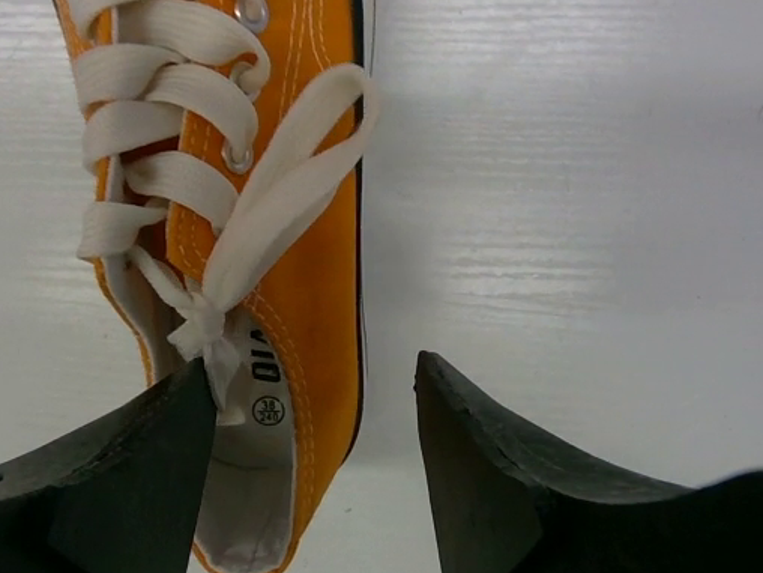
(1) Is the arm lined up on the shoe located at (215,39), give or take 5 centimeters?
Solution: no
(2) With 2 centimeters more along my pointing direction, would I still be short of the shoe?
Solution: yes
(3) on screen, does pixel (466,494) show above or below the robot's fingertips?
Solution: below
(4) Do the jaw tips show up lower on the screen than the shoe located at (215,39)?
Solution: yes
